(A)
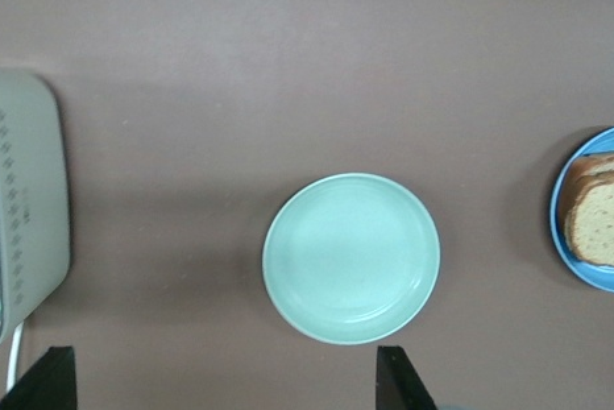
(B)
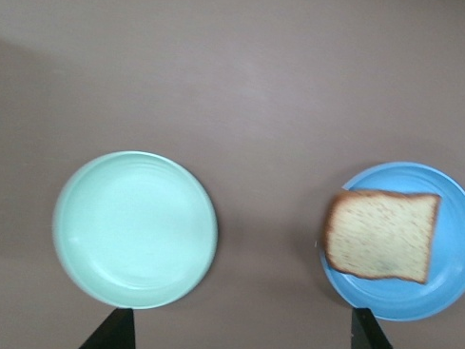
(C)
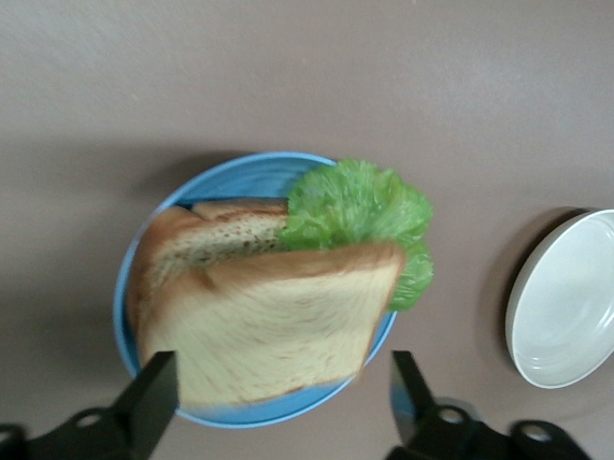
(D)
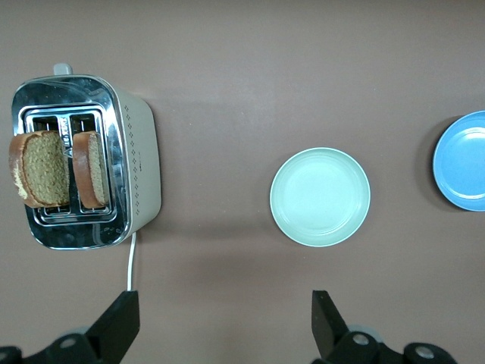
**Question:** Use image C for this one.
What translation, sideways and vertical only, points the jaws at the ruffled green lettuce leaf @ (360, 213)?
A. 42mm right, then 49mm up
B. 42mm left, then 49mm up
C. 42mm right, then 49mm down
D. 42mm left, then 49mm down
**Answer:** A

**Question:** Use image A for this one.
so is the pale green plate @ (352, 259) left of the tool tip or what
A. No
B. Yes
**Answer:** A

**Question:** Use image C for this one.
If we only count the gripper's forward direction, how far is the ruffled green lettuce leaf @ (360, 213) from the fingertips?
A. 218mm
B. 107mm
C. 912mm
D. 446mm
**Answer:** B

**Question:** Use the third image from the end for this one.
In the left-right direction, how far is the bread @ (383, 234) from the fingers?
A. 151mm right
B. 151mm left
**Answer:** A

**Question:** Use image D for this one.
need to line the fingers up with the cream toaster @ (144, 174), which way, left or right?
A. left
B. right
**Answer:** A

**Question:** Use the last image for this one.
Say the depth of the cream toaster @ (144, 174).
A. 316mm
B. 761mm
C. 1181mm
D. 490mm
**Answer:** D

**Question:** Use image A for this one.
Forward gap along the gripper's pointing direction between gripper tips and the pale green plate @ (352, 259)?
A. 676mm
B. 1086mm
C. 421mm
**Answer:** C

